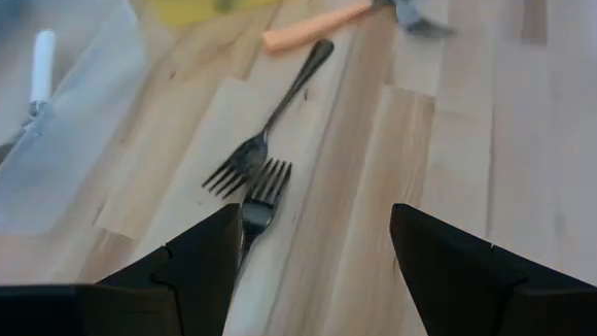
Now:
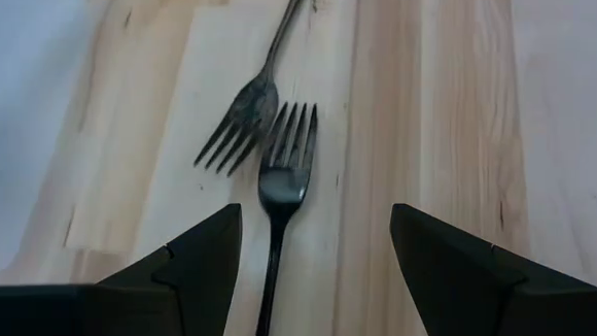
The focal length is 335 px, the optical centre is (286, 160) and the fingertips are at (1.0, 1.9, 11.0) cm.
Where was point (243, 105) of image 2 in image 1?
[239, 154]
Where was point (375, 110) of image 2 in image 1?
[329, 176]
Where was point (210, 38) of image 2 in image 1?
[229, 101]
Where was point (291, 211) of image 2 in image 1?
[258, 233]
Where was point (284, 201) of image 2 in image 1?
[256, 224]
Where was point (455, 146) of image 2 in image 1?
[376, 210]
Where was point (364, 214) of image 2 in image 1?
[307, 244]
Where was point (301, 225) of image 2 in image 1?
[263, 243]
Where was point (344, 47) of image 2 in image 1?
[319, 129]
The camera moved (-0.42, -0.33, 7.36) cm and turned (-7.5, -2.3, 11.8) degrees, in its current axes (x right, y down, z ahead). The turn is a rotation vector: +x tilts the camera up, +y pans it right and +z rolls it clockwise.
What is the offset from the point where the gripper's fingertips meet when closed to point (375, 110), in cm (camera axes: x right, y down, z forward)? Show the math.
Same point in image 1: (329, 176)
Lens distortion: small
Without the rotation = (329, 176) rotated by (7.5, 2.3, -11.8) degrees = (341, 122)
Shift in x = 341 - 375 = -34 px
Pixels from centre = 341 - 286 = 55 px
Depth = (focal length * move right - pixels from centre * move ahead) / shift = (335 * (-0.42) - 55 * 7.36) / (-34) = (-140.7 - 404.8) / (-34) = -545.5 / (-34) = 16.0 cm
Right of the camera = (x - centre x) * depth / focal length = (375 - 286) * 16.0 / 335 = 4.3 cm
Down from the camera = (y - centre y) * depth / focal length = (110 - 160) * 16.0 / 335 = -2.4 cm
From the fingertips = (right, down, depth) - fingertips = (4.3, -2.4, 16.0) - (1.0, 1.9, 11.0) = (3.3, -4.3, 5.0) cm
If I closed now, would that point be between the fingertips? no
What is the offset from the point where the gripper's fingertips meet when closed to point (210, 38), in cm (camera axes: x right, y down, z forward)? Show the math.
Same point in image 1: (229, 101)
Lens distortion: small
Without the rotation = (229, 101) rotated by (7.5, 2.3, -11.8) degrees = (226, 67)
Shift in y = 67 - 38 = 29 px
Pixels from centre = 67 - 160 = -93 px
Depth = (focal length * move down - pixels from centre * move ahead) / shift = (335 * (-0.33) - (-93) * 7.36) / 29 = (-110.55 - (-684.48)) / 29 = 573.93 / 29 = 19.8 cm
Right of the camera = (x - centre x) * depth / focal length = (210 - 286) * 19.8 / 335 = -4.5 cm
Down from the camera = (y - centre y) * depth / focal length = (38 - 160) * 19.8 / 335 = -7.2 cm
From the fingertips = (right, down, depth) - fingertips = (-4.5, -7.2, 19.8) - (1.0, 1.9, 11.0) = (-5.5, -9.1, 8.8) cm
If I closed now, would that point be between the fingertips? no
